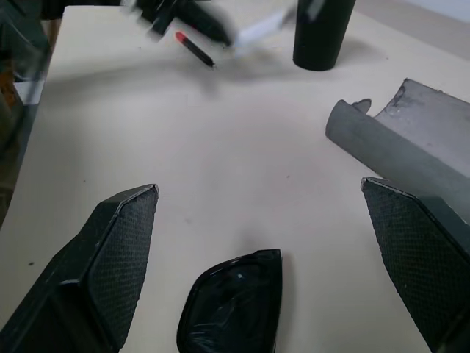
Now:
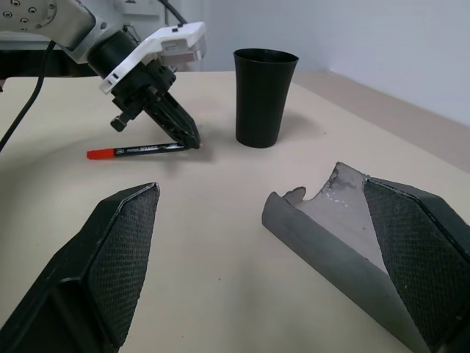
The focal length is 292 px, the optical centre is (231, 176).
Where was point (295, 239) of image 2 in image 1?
[361, 145]
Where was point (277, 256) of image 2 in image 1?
[342, 161]
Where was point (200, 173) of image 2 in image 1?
[260, 92]
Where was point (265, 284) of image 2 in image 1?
[332, 182]
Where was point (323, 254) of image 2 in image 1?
[390, 157]
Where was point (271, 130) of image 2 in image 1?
[331, 51]
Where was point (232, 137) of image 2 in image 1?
[289, 61]
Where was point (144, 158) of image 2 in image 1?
[204, 79]
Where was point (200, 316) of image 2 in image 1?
[273, 202]
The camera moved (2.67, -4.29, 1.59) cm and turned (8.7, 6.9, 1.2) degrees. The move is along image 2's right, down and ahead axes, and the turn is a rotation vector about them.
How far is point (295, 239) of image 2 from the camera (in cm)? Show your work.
Match in image 1: (361, 145)
Lens distortion: small
Corrected for the turn = (361, 145) rotated by (-8.7, -6.9, -1.2) degrees = (320, 188)
Disparity in y = 188 − 239 = -51 px
Pixels from centre = 188 − 176 = 12 px
Depth = (focal length × move down − pixels from centre × move ahead) / disparity = (292 × (-4.29) − 12 × 1.59) / (-51) = (-1252.68 − 19.08) / (-51) = -1271.76 / (-51) = 24.9 cm
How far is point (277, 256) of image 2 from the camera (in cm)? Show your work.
Match in image 1: (342, 161)
Lens distortion: small
Corrected for the turn = (342, 161) rotated by (-8.7, -6.9, -1.2) degrees = (304, 203)
Disparity in y = 203 − 256 = -53 px
Pixels from centre = 203 − 176 = 27 px
Depth = (focal length × move down − pixels from centre × move ahead) / disparity = (292 × (-4.29) − 27 × 1.59) / (-53) = (-1252.68 − 42.93) / (-53) = -1295.61 / (-53) = 24.4 cm
